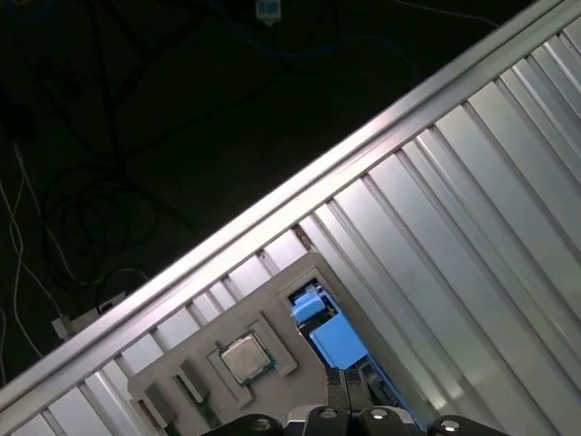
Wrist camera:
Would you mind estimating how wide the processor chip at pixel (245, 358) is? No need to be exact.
Approx. 3 cm.
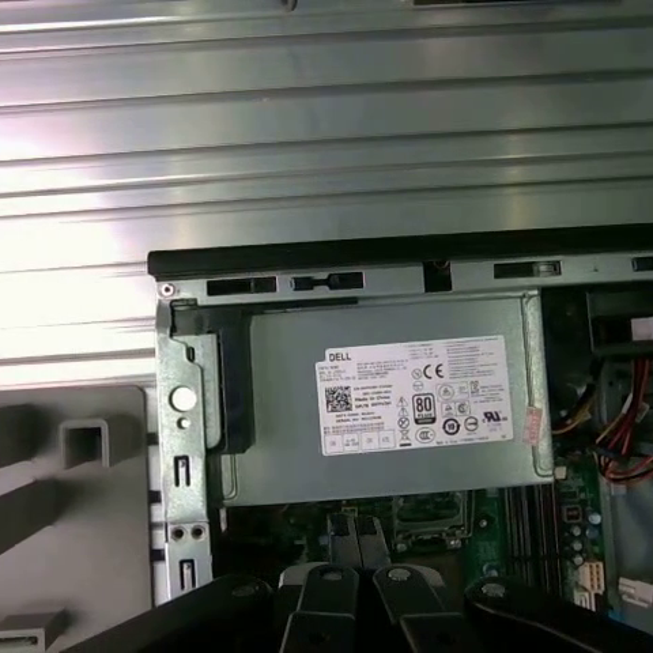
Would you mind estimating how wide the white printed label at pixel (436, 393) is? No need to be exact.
Approx. 4 cm.
